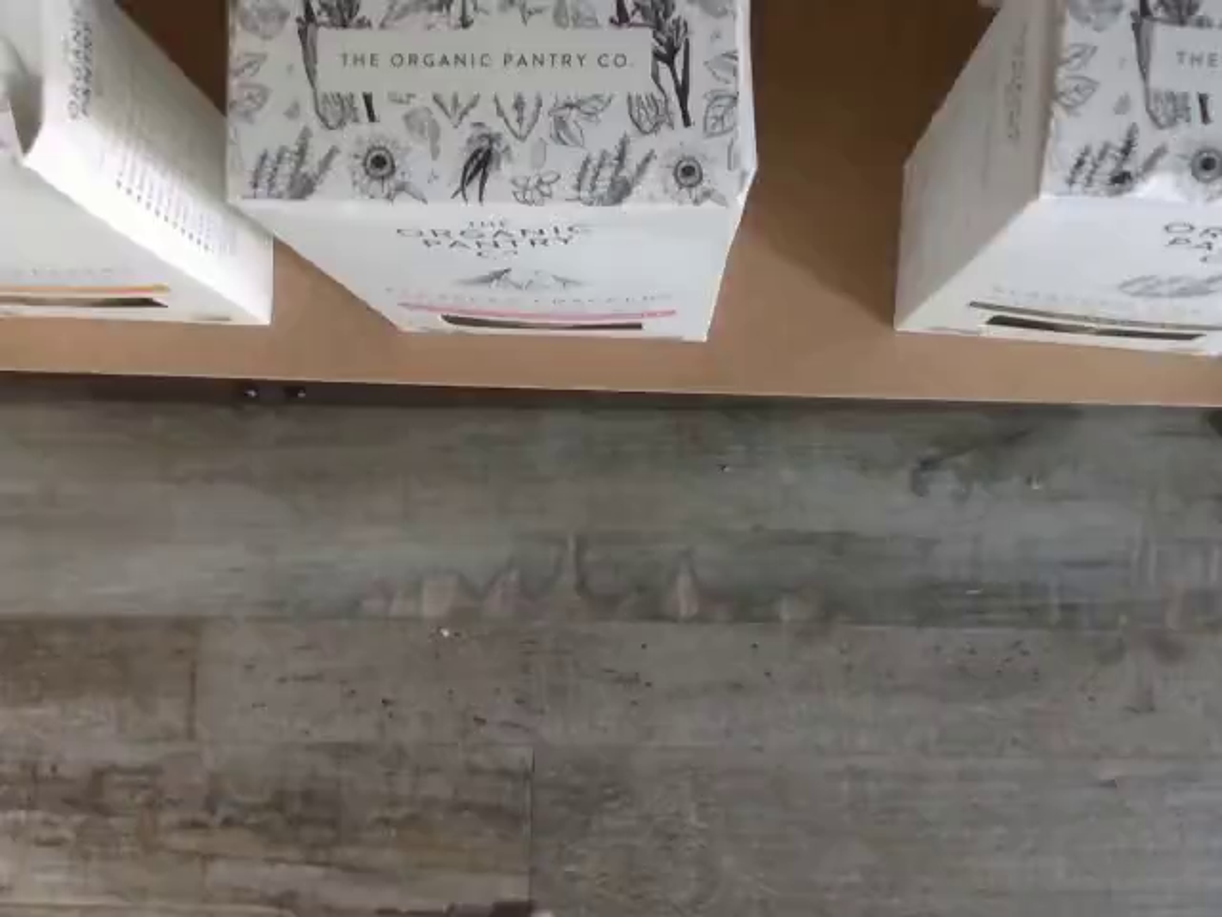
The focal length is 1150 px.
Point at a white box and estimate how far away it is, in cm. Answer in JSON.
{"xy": [510, 167], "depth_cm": 26.4}
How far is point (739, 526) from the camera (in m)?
0.509
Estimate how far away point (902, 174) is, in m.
0.445
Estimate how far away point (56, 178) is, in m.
0.285
